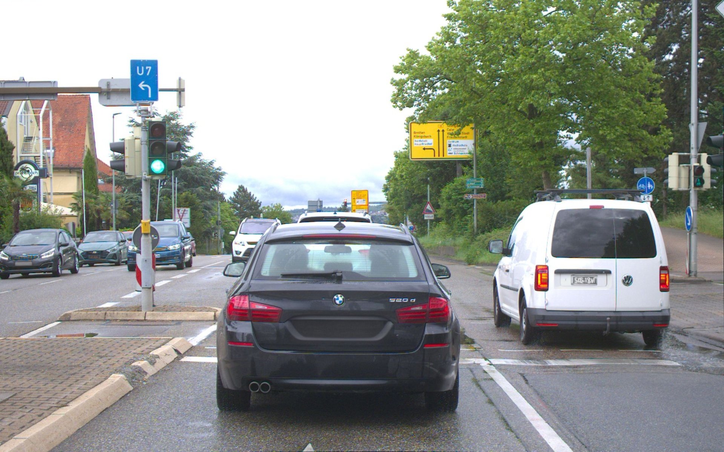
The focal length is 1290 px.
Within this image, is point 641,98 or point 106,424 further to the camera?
point 641,98

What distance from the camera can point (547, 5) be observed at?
50.7 metres

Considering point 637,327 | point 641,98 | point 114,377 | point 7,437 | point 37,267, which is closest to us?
point 7,437

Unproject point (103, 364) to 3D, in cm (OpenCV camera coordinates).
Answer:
(-243, 135, 1230)

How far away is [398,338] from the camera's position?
8772 millimetres

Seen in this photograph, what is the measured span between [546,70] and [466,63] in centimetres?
525

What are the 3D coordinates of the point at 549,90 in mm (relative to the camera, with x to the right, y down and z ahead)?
(7283, -4979, 49612)

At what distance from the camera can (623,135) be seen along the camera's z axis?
5051 centimetres

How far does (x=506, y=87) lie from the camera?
53.9 m

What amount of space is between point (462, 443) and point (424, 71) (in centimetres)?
4556

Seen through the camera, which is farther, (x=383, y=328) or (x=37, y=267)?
(x=37, y=267)

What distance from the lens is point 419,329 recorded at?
8.83 m

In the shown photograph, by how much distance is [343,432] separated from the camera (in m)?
9.15

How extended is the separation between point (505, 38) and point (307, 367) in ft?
141

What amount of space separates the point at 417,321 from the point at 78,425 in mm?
2443

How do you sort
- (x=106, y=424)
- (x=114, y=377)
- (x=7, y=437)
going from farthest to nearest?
1. (x=114, y=377)
2. (x=106, y=424)
3. (x=7, y=437)

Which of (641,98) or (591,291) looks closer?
(591,291)

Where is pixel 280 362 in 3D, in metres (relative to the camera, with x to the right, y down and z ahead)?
(-0.53, 0.95, 8.77)

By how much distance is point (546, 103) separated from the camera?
162ft

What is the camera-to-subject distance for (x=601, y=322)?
14.8m

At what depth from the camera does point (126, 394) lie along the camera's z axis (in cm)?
1064

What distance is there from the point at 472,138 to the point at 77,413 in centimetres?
5898

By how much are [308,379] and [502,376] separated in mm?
4190
